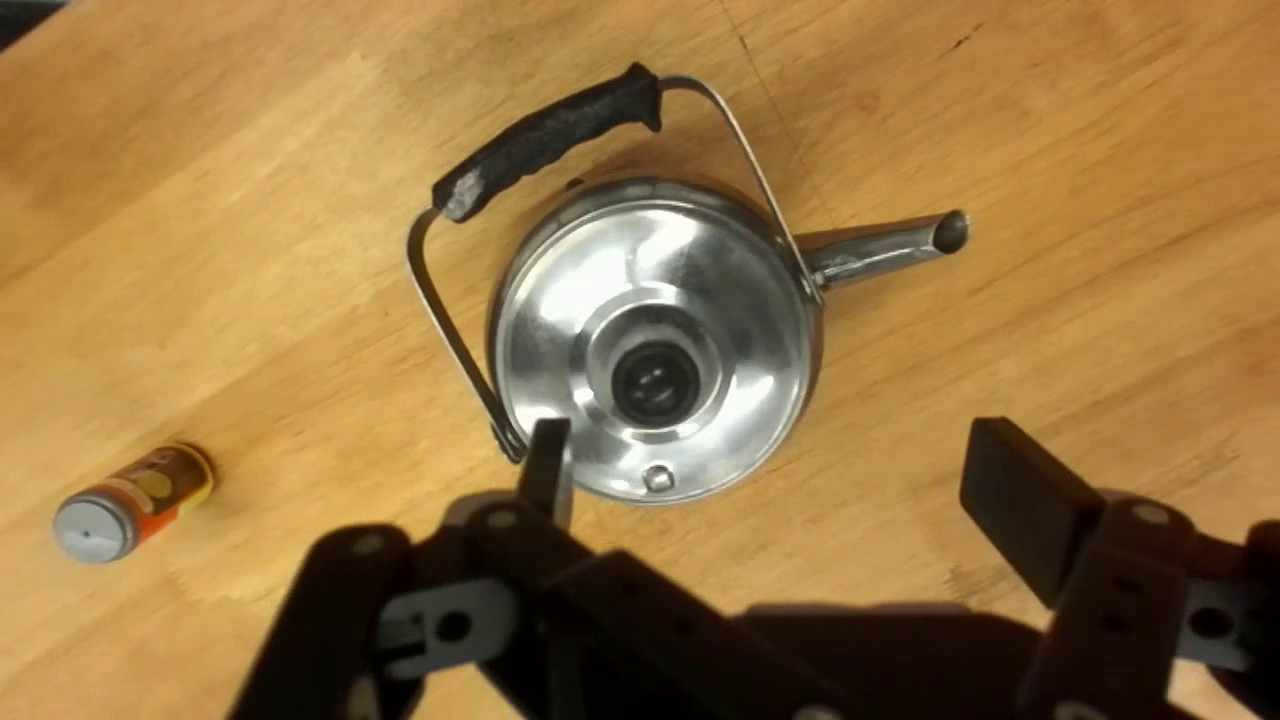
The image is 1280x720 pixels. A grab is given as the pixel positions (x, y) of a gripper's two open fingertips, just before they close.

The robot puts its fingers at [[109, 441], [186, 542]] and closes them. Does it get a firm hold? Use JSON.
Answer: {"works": true}

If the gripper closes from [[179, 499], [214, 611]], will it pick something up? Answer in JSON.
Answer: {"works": false, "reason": "finger_hits_object"}

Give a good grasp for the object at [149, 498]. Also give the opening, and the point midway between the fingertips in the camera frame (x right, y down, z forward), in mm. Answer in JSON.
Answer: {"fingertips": [[101, 444], [189, 543]], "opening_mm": 50, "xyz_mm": [-195, 51, 288]}

